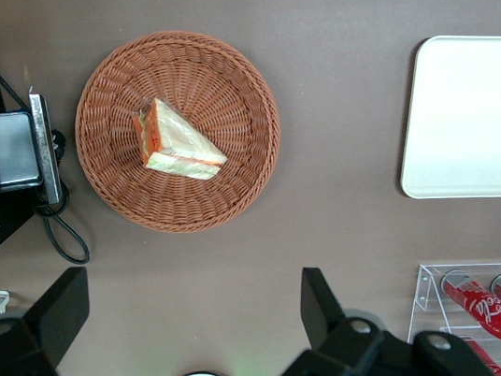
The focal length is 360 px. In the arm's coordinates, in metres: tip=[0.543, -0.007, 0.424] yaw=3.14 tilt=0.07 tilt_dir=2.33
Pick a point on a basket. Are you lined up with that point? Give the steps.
Basket: at (188, 69)
Spot straight below the gripper: (203, 138)
Offset right in the image ~ -0.020 m
Offset up in the image ~ 0.098 m
Image right, in the arm's axes = (cos(yaw), sin(yaw)) = (cos(3.14), sin(3.14)) = (-1.000, 0.002)
Image up, in the arm's axes = (-sin(yaw), cos(yaw)) = (-0.002, -1.000)
Move = offset right * image right + offset up * image up = -0.020 * (-1.000, 0.002) + 0.098 * (-0.002, -1.000) = (0.020, -0.098) m
Target = tip + move = (0.543, -0.007) + (0.020, -0.098) = (0.563, -0.105) m
Length of the move = sqrt(0.020**2 + (-0.098)**2) = 0.100 m
Lined up (within 0.02 m)? 0.100 >= 0.02, so no
